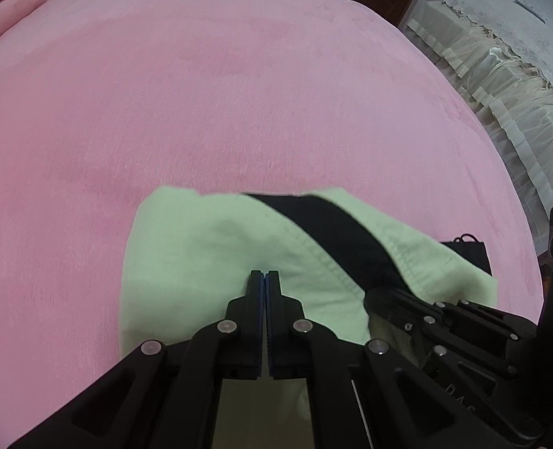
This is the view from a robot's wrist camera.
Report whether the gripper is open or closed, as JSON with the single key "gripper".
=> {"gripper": "closed"}
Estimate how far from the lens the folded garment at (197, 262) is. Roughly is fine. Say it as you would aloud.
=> Twelve centimetres
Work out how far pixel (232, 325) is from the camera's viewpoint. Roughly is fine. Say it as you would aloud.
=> Eight centimetres
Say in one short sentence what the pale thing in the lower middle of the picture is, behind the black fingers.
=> It is a pale green piece of fabric with a black band, probably a folded garment.
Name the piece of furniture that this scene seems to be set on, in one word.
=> Bed
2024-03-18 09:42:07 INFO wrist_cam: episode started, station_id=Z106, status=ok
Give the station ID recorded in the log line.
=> The station ID is Z106.
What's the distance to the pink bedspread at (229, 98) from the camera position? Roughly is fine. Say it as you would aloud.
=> Twenty-three centimetres
